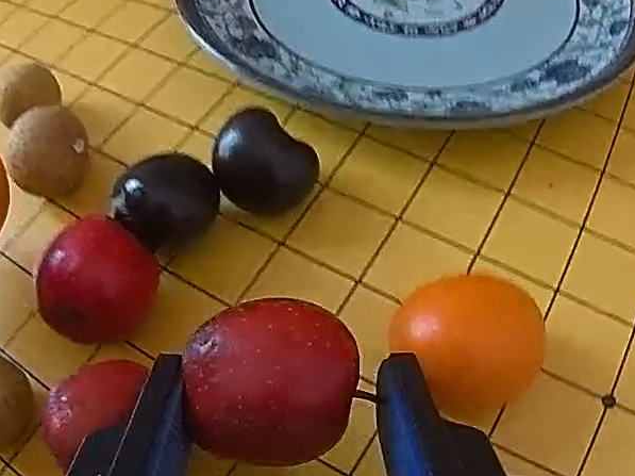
Pushing the red fruit seen at (267, 371) to the dark fruit seen at (262, 164) moves it, in depth from the camera, farther
Since the orange fruit seen at (474, 332) won't move, the dark fruit seen at (262, 164) must go to the right in the image to meet it.
The way the red fruit seen at (267, 371) must go, vertically in the frame, to land at the dark fruit seen at (262, 164) is up.
